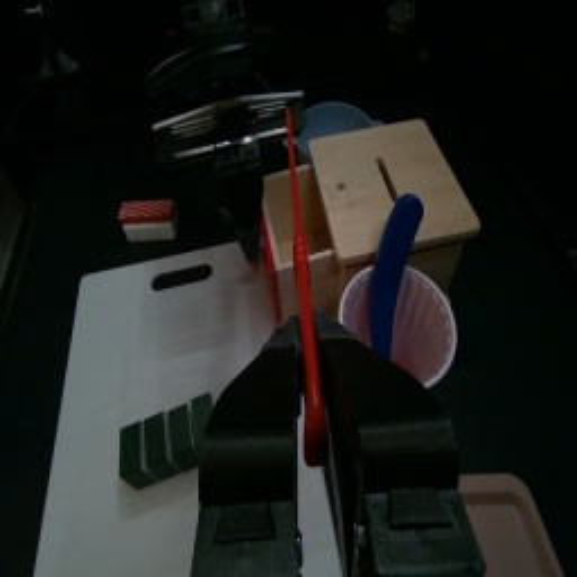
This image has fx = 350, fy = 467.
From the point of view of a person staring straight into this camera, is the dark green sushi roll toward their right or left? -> Right.
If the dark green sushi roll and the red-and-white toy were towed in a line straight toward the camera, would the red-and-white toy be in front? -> No.
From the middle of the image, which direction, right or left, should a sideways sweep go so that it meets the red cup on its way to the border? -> Right.
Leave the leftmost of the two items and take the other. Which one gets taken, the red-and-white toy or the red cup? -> The red cup.
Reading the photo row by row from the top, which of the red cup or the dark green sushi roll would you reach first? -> The red cup.
